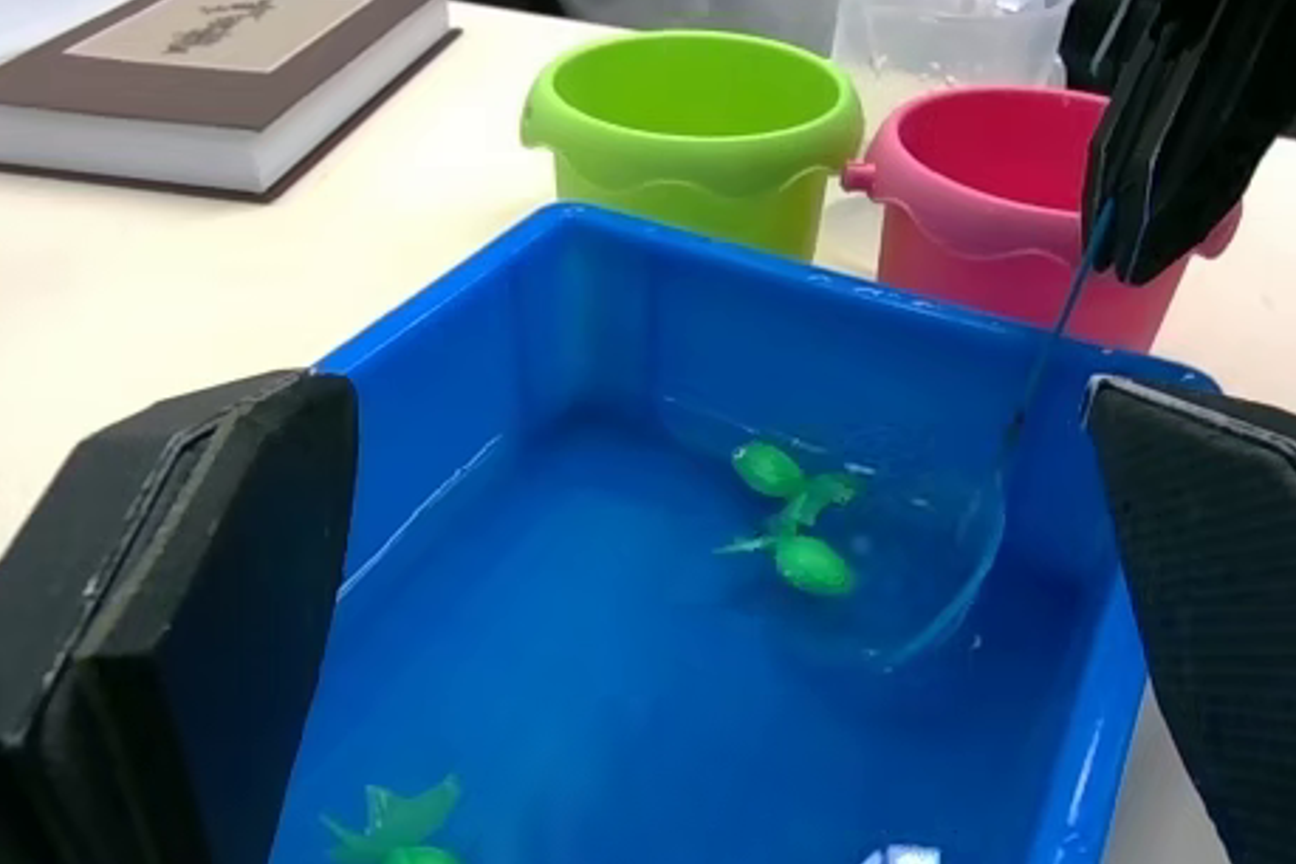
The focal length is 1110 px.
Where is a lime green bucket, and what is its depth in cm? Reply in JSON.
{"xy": [648, 151], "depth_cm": 33.4}
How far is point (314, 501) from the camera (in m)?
0.082
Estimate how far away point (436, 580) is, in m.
0.301
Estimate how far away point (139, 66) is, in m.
0.563
